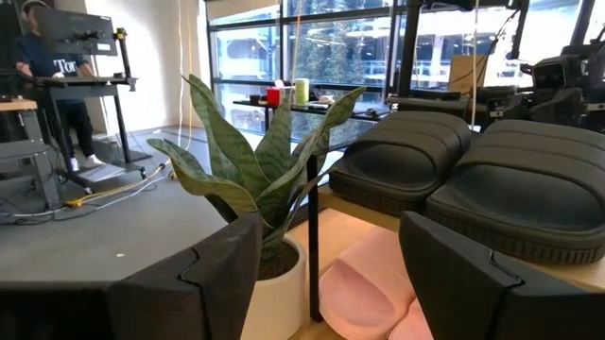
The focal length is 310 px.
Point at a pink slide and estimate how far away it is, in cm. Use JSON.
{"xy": [366, 291], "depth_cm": 33.4}
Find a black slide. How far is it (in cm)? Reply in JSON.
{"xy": [395, 164], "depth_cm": 24.8}
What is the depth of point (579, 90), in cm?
45.1
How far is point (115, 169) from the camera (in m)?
2.998
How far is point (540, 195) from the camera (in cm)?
18.8
